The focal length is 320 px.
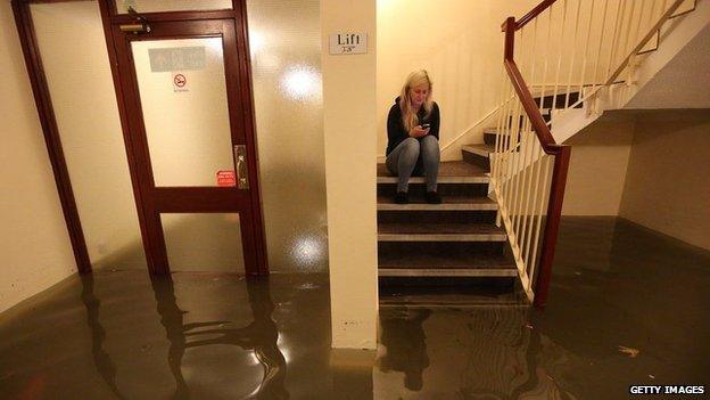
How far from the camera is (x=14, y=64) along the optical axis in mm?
1940

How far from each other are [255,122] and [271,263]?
1005 mm

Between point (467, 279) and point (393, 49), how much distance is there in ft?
7.11

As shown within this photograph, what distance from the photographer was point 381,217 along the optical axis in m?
2.29

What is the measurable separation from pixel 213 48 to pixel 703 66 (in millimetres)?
2862

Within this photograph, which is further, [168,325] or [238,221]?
[238,221]

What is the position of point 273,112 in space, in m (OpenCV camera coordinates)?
(-0.52, -0.56, 2.04)

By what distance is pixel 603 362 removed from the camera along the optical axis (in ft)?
4.79

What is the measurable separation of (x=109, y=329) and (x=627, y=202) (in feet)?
15.0

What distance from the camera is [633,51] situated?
196cm

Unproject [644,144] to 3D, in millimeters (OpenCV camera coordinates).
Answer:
(2906, -560, 3205)

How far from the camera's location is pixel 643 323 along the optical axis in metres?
1.73

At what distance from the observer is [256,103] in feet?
6.61

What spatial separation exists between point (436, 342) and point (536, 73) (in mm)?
2729

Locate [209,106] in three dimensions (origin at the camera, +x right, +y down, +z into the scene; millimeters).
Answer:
(-916, -589, 2016)

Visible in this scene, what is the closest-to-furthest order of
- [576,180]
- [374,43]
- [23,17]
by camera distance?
[374,43], [23,17], [576,180]

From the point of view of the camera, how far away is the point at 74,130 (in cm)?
214

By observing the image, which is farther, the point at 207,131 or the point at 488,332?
the point at 207,131

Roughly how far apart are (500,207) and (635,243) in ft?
5.33

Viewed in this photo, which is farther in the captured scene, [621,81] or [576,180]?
[576,180]

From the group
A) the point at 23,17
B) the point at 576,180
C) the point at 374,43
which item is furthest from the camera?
the point at 576,180

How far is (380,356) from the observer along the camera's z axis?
154 cm

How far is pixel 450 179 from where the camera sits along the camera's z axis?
2.33 metres
